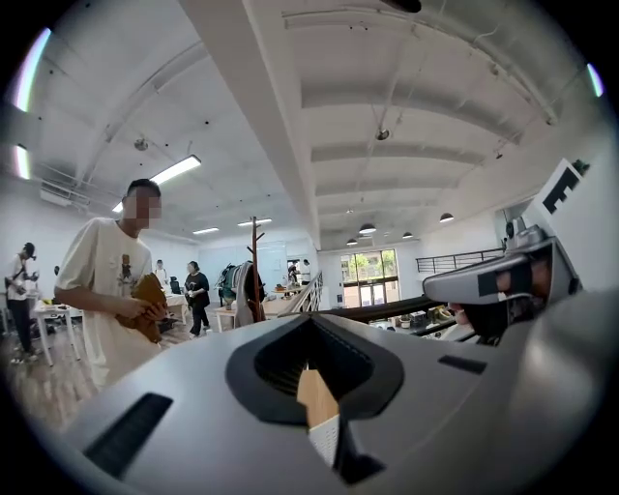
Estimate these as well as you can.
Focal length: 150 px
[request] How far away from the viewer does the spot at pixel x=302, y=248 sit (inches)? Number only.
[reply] 208.3
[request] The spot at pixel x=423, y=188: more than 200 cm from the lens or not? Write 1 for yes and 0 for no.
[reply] 1
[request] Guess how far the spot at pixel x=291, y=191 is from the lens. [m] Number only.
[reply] 1.529
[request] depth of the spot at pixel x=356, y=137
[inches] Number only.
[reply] 94.6
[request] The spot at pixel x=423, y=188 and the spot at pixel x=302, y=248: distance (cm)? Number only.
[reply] 468.8
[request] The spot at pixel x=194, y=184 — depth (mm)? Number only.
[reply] 2881
